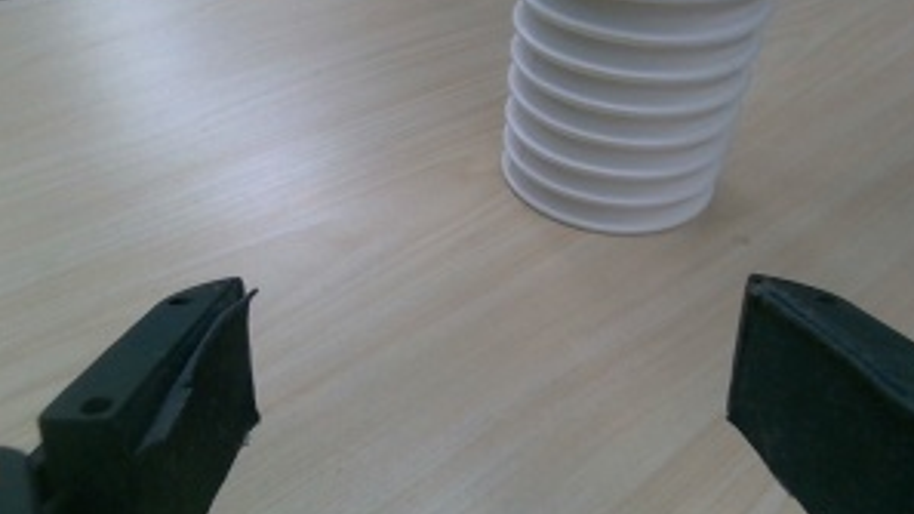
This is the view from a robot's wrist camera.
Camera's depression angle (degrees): 42°
